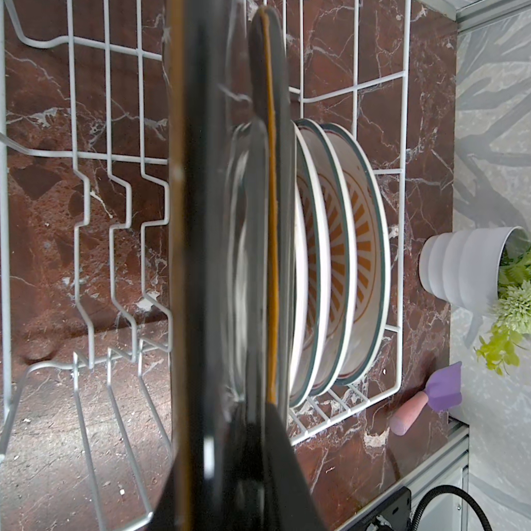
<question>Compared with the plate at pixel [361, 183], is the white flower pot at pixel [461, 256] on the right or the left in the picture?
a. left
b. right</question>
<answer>b.</answer>
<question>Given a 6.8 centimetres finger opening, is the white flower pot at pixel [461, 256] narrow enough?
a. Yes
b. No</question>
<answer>b.</answer>
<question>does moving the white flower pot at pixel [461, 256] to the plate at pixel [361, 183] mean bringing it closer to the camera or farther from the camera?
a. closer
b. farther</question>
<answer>a.</answer>
